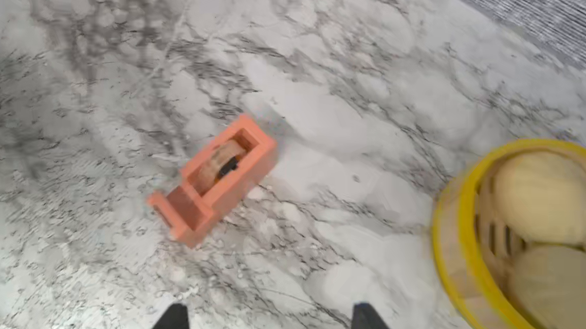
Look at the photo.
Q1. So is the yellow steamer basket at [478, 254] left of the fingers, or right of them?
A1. Right

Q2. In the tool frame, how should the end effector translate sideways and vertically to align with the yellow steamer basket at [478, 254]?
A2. 6.3 inches to the right, 4.4 inches down

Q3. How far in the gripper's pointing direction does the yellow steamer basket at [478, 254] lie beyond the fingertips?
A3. 5.5 inches

